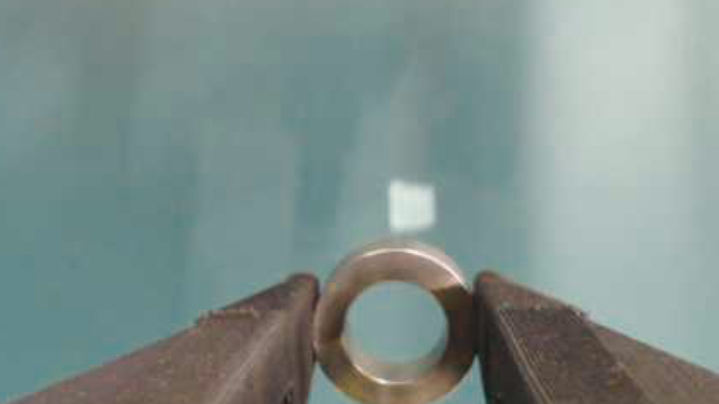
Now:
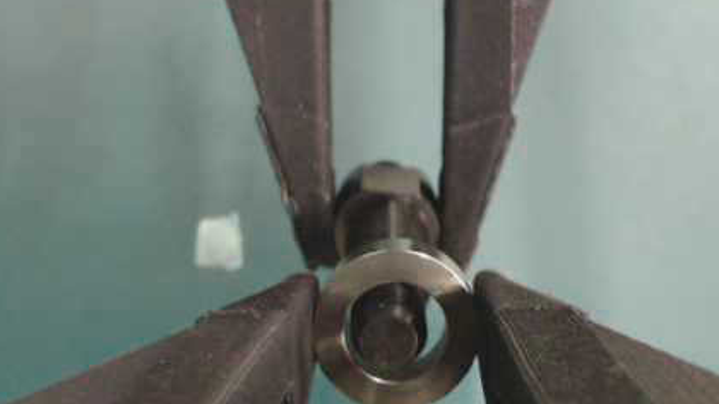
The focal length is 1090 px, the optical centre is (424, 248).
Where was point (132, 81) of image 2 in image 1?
out of view
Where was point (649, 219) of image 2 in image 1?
out of view
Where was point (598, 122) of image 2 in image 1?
out of view
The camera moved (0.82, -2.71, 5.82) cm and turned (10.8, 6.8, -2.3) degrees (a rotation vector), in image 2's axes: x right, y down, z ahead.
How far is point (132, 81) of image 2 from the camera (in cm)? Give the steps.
In image 1: out of view, so can't triangulate
Estimated depth ≈ 30.1 cm
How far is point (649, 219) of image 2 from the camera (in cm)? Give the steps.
In image 1: out of view, so can't triangulate
Estimated depth ≈ 30.3 cm
